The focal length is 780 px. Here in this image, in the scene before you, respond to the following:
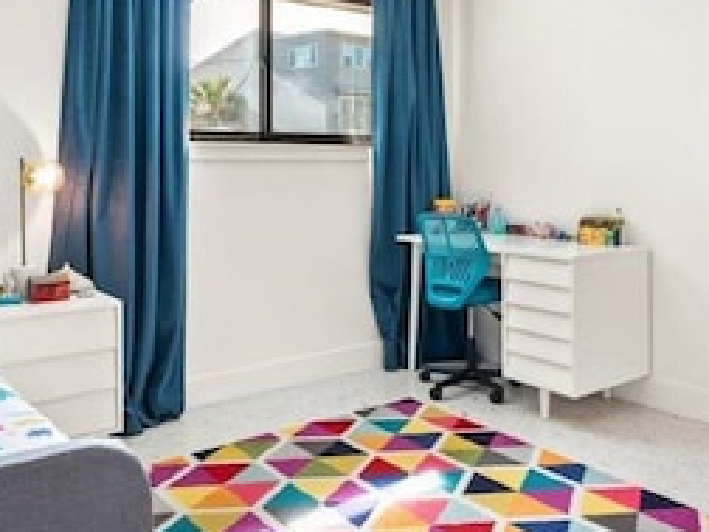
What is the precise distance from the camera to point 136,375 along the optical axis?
3.52 metres

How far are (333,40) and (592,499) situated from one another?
2703mm

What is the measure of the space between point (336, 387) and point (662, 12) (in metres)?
2.47

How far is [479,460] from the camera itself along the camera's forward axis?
3.19 m

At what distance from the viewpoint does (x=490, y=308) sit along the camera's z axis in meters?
4.33

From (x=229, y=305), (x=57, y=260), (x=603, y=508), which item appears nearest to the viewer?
(x=603, y=508)

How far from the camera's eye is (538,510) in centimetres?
275

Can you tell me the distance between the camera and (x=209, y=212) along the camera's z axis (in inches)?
152

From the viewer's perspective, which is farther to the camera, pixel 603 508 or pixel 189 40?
pixel 189 40

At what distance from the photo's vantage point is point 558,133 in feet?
13.4

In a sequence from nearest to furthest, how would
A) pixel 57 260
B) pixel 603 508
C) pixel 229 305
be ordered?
pixel 603 508
pixel 57 260
pixel 229 305

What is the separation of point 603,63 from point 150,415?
275 centimetres

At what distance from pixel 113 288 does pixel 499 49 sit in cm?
250

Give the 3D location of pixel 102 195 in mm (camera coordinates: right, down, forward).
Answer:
(-1083, -323, 3397)

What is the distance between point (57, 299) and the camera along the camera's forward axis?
3019 millimetres

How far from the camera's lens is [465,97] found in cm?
464

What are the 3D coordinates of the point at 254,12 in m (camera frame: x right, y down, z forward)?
(-0.52, -1.34, 3.96)

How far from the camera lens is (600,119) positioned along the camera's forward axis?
12.7 feet

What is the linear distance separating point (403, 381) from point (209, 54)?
1991 millimetres

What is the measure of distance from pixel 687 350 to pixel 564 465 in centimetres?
97

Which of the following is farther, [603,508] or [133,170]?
[133,170]

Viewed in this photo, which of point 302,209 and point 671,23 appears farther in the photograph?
point 302,209

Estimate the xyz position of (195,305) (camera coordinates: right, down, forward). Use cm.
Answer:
(-76, 16, 385)
